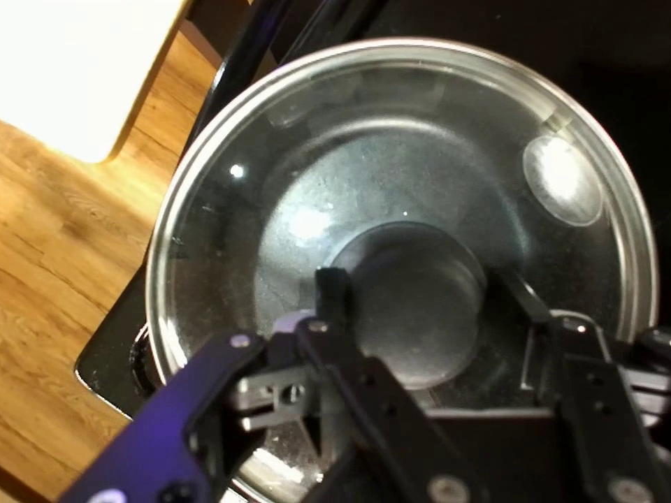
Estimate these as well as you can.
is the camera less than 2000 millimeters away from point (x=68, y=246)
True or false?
True

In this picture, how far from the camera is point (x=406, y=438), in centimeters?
8.0 centimeters

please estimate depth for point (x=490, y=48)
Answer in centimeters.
28.3 centimeters

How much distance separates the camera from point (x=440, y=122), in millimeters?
210 millimeters

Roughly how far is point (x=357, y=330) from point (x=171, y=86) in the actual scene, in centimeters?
111.6 centimeters

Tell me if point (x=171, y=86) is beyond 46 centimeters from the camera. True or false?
True

